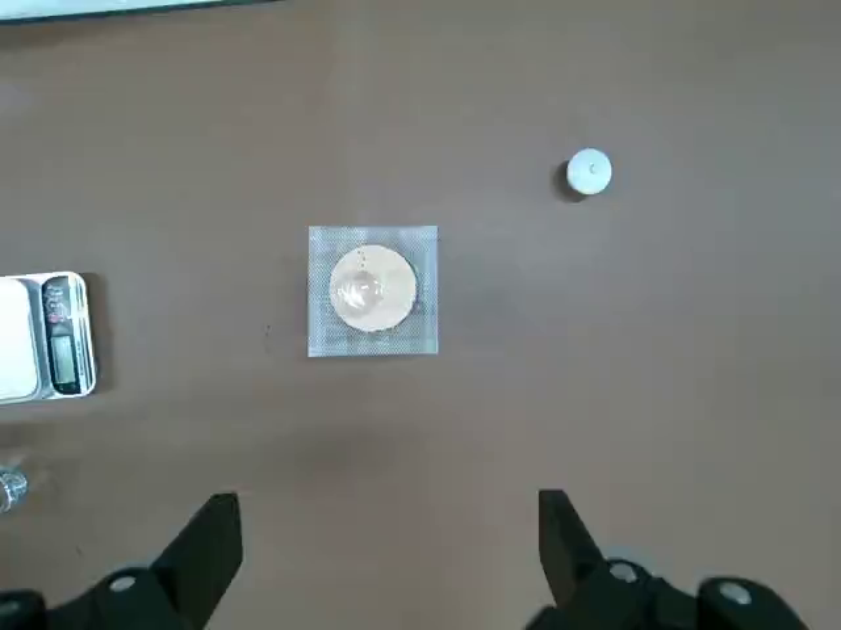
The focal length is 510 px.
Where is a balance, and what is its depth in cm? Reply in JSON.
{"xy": [47, 364], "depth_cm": 59.1}
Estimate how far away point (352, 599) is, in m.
0.627
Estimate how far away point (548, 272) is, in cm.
61.8
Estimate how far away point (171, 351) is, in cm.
61.7
